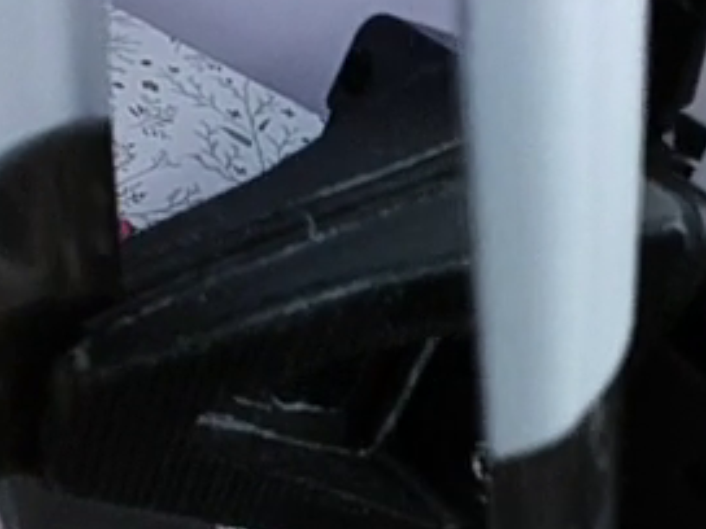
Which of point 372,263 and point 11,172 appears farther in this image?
point 372,263

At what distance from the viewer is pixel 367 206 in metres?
0.096

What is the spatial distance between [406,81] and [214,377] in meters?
0.058

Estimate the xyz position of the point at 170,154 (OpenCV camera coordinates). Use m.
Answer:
(-0.146, -0.086, 0.690)

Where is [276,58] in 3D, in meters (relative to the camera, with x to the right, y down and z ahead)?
(-0.080, -0.205, 0.873)

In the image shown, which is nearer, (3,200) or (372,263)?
(3,200)

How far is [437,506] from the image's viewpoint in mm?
116

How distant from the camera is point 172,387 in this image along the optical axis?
0.260 feet

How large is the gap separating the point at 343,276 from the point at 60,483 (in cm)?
3.4

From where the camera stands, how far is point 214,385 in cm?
8.2

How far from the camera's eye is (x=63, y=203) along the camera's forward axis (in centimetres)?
7.1

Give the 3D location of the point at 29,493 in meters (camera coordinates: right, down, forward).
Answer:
(-0.032, 0.022, 0.082)

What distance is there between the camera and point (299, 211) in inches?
3.69

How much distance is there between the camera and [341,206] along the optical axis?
0.096m

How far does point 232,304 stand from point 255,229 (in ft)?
0.037

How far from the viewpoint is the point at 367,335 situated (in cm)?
8.8

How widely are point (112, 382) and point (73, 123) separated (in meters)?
0.023

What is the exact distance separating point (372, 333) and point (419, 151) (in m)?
0.027

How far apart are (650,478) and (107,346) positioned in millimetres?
88

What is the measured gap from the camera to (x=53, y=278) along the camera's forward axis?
0.242 feet
